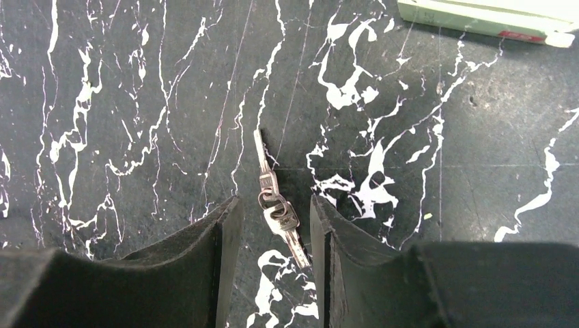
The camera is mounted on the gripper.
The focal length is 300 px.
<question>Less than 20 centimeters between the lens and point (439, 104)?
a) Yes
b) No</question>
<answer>a</answer>
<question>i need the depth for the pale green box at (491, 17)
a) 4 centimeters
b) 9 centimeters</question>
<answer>b</answer>
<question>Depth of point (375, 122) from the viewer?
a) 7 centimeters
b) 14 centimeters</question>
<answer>b</answer>
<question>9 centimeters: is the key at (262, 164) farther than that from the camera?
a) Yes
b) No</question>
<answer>a</answer>
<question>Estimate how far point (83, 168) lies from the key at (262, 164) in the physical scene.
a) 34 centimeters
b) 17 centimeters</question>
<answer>b</answer>
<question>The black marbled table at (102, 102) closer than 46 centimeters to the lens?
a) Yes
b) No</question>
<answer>a</answer>
